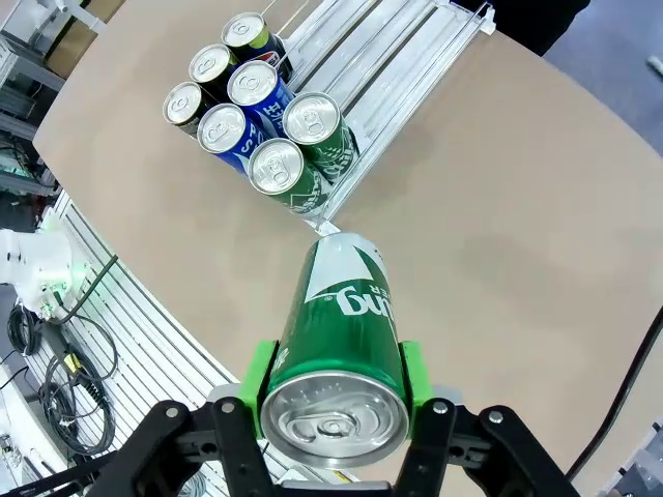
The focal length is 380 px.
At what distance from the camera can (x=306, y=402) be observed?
0.107 meters

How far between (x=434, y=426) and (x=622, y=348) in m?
0.436

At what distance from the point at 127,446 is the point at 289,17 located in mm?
573

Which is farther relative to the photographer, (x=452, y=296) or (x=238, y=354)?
(x=238, y=354)

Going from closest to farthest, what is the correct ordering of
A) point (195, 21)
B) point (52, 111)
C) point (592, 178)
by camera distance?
point (592, 178) < point (195, 21) < point (52, 111)

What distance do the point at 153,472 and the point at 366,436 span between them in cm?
6.7

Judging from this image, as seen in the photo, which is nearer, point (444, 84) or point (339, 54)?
point (444, 84)

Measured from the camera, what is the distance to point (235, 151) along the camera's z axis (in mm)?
337

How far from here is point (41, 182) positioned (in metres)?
1.491

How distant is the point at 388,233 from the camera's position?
43.1 cm

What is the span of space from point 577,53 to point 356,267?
172.8cm

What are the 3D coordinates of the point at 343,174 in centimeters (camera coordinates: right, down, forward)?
(1.5, -9.4, 41.0)

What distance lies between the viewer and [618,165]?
37.0cm

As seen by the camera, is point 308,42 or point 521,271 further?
point 308,42

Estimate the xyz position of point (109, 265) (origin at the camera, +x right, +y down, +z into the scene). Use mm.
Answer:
(-421, 14, 627)

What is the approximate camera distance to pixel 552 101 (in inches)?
15.45

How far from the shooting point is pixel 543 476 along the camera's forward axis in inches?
2.82

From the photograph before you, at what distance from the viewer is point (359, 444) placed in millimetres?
113

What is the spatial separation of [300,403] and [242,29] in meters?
0.398

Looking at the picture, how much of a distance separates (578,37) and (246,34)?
1.641 metres

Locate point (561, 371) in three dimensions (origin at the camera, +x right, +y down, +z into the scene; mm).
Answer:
(280, 137, 376)

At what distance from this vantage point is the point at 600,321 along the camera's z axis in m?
0.368

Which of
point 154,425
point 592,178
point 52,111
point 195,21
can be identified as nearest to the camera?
point 154,425
